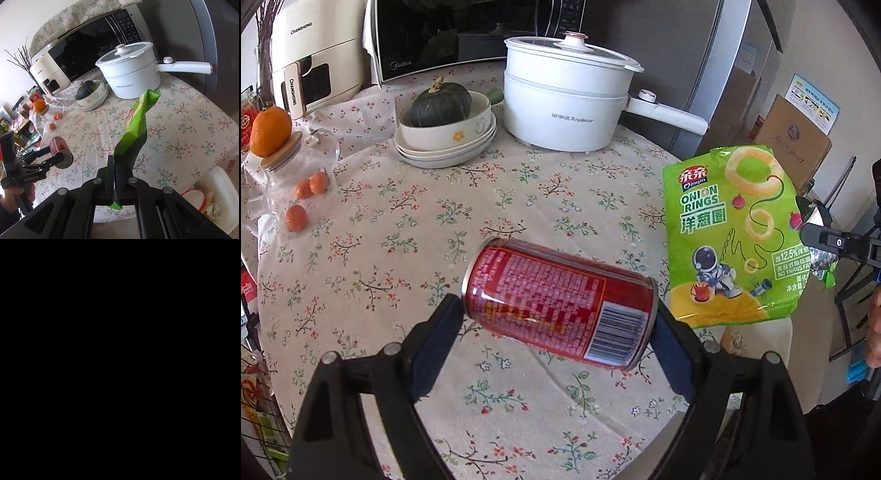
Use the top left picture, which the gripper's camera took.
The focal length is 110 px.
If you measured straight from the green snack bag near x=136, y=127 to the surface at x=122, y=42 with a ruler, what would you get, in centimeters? 52.4
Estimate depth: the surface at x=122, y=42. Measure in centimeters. 46.8
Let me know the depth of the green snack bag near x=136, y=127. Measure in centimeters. 11.8
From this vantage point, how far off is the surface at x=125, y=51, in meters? 0.358
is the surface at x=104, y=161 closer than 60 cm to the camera Yes.
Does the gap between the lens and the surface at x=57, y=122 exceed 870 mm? No.
